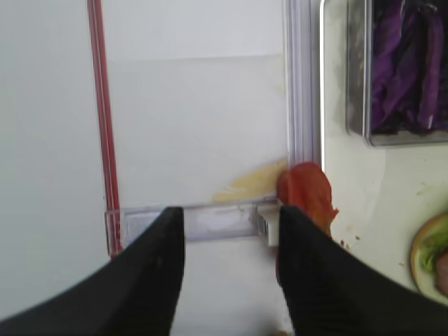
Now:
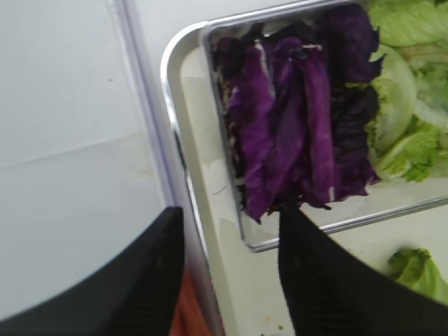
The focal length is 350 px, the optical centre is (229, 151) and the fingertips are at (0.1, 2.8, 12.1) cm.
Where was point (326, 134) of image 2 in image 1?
[436, 71]
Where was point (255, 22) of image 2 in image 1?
out of view
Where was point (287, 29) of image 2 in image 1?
out of view
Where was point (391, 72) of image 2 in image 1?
out of view
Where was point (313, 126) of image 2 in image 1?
[428, 63]
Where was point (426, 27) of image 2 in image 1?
out of view
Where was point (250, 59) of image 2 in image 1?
[395, 1]
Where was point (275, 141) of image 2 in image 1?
[395, 71]
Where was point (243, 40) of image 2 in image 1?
out of view
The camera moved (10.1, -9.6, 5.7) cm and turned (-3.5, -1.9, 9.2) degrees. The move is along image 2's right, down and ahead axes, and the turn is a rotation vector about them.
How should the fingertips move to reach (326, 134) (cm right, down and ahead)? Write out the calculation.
Same point in image 1: (436, 71)
Lens distortion: small
With the camera's turn undone = (436, 71) rotated by (3.5, 1.9, -9.2) degrees = (438, 12)
Parallax in y = 12 − 134 = -122 px
Pixels from centre = 12 − 151 = -139 px
Depth = (focal length × move down − pixels from centre × move ahead) / parallax = (350 × (-9.6) − (-139) × 5.7) / (-122) = (-3360 − (-792.3)) / (-122) = -2567.7 / (-122) = 21.0 cm
Right of the camera = (x − centre x) × depth / focal length = (326 − 229) × 21.0 / 350 = 5.8 cm
Down from the camera = (y − centre y) × depth / focal length = (134 − 151) × 21.0 / 350 = -1.0 cm
From the fingertips = (right, down, depth) − fingertips = (5.8, -1.0, 21.0) − (0.1, 2.8, 12.1) = (5.7, -3.8, 8.9) cm
Between the fingers? no
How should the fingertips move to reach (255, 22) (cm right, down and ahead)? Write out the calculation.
Same point in image 1: out of view, so can't triangulate
Estimated depth ≈ 20.1 cm
Right of the camera = (x − centre x) × depth / focal length = (255 − 229) × 20.1 / 350 = 1.5 cm
Down from the camera = (y − centre y) × depth / focal length = (22 − 151) × 20.1 / 350 = -7.4 cm
From the fingertips = (right, down, depth) − fingertips = (1.5, -7.4, 20.1) − (0.1, 2.8, 12.1) = (1.4, -10.2, 8.0) cm
Between the fingers? no
